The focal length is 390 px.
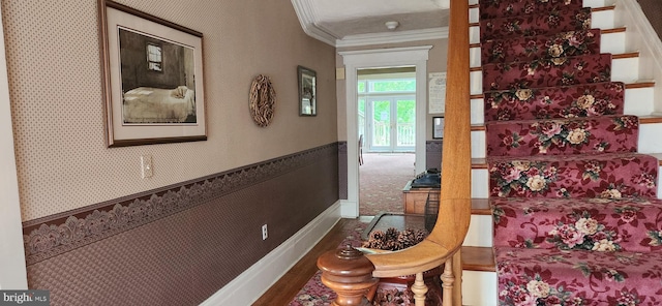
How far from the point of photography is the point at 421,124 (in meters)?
4.57

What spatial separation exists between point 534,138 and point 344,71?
305cm

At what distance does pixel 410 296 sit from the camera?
5.30 feet

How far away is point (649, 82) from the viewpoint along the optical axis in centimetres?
208

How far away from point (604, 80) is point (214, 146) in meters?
2.34

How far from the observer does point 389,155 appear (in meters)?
12.5

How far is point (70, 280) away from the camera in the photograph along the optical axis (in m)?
1.48

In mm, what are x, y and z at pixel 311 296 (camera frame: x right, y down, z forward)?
(-138, 1033, 2809)

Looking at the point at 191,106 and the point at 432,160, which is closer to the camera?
the point at 191,106

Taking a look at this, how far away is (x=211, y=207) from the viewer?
7.72ft

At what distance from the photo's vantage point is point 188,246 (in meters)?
2.15

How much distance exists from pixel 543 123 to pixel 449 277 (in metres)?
1.23

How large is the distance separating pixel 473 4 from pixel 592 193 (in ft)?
5.87

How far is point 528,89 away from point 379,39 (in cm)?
260

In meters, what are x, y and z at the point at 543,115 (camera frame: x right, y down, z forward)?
(1.20, -0.21, 2.21)

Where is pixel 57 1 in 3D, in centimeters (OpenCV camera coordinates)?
(-100, -55, 142)

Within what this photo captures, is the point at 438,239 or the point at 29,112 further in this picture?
the point at 29,112

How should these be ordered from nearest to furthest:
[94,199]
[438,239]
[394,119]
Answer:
[438,239] < [94,199] < [394,119]

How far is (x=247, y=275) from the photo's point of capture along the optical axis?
2.72 metres

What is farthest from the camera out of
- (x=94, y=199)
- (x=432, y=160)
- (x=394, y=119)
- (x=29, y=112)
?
(x=394, y=119)

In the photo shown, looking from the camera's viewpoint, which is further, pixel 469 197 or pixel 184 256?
pixel 184 256

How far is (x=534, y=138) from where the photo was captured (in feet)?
6.61

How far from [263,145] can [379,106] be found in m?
10.4
